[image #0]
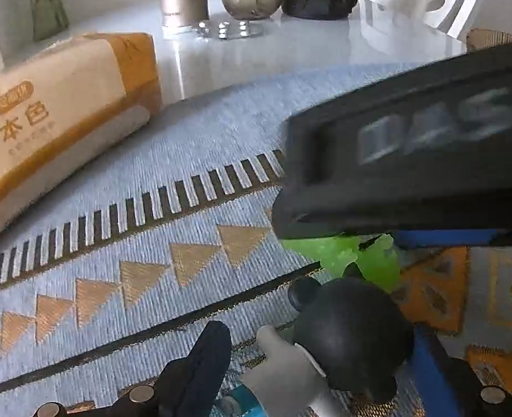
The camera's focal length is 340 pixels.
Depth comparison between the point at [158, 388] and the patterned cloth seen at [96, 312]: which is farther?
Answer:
patterned cloth seen at [96, 312]
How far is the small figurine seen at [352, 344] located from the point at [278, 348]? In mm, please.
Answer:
26
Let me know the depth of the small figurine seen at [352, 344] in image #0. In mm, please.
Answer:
92
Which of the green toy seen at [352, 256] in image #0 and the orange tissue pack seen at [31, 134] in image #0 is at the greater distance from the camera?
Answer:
orange tissue pack
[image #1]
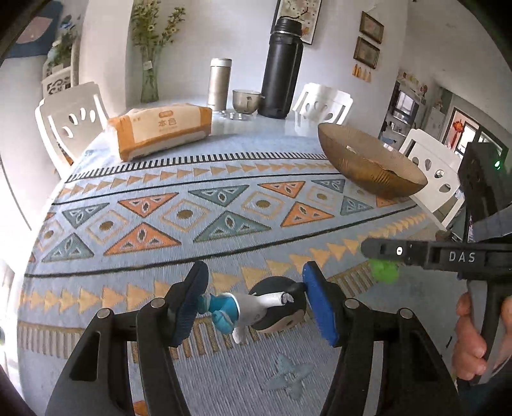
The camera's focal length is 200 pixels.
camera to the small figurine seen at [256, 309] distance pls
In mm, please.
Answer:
94
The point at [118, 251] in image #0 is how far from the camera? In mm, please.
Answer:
164
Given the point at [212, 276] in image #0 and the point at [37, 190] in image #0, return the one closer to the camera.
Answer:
point at [212, 276] in image #0
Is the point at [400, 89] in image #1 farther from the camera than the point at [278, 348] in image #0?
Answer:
yes
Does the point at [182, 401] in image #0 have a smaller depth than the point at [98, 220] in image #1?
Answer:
yes
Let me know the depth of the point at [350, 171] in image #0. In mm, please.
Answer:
53
